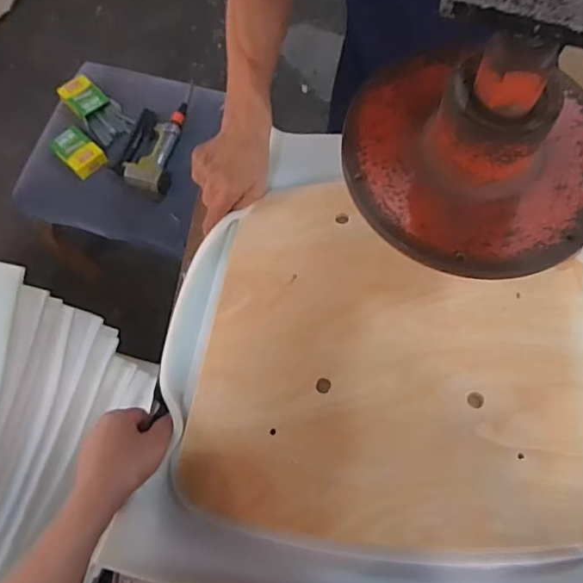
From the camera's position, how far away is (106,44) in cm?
246.1

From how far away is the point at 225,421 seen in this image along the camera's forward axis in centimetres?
56.6

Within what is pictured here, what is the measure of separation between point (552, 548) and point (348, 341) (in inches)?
12.05

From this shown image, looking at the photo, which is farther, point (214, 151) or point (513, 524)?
point (214, 151)

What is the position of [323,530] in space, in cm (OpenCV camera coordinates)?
(3.5, 24.5, 50.3)

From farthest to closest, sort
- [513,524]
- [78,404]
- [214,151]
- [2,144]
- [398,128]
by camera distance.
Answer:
[2,144] > [78,404] > [214,151] > [513,524] > [398,128]

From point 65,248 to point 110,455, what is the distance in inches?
54.60

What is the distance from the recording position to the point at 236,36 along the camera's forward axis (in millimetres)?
672

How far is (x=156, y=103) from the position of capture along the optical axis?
133.4 centimetres

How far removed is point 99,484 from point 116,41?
2.419 meters

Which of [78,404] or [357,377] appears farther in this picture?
[78,404]

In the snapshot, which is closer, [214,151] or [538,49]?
[538,49]

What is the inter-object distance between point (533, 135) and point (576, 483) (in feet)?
1.414

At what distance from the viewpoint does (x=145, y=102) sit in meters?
1.336

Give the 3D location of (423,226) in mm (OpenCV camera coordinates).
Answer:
(67, -31, 258)

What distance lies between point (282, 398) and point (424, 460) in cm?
16.8

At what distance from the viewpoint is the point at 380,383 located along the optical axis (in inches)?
22.20

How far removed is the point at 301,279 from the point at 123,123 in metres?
0.881

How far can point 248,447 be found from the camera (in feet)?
1.801

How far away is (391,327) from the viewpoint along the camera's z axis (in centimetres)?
59.4

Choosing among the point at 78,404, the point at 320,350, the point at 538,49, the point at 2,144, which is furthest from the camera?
the point at 2,144

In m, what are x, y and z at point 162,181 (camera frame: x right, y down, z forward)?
(-0.280, -0.238, 1.223)

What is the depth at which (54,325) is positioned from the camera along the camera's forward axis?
96.6 centimetres
